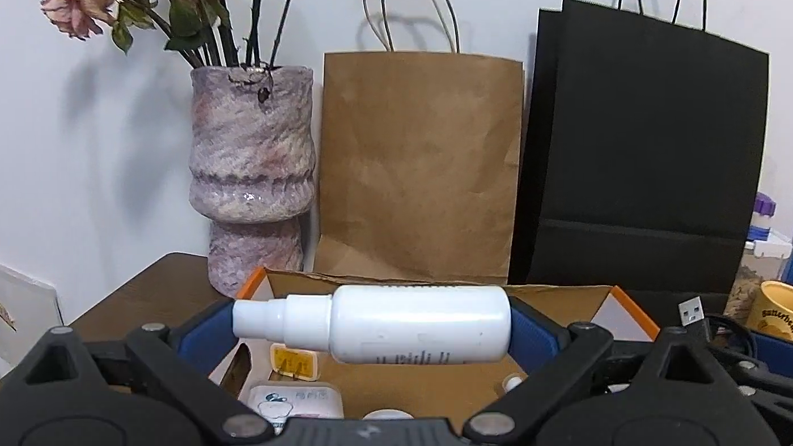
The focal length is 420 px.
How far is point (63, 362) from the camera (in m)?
0.074
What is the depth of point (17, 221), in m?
0.627
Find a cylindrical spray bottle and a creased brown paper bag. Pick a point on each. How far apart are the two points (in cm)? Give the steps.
Cylindrical spray bottle: at (401, 325), depth ≈ 12.6 cm
Creased brown paper bag: at (418, 166), depth ≈ 40.9 cm
Gap in the image plane ≈ 7.9 cm
Depth gap = 40.9 - 12.6 = 28.3 cm
Distance = √(gap in the image plane² + depth gap²) = √(7.9² + 28.3²) = 29.4 cm
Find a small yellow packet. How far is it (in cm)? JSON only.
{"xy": [295, 362], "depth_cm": 31.0}
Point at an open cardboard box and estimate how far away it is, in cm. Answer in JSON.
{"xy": [560, 302], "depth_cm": 35.3}
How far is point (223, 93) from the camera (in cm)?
35.7
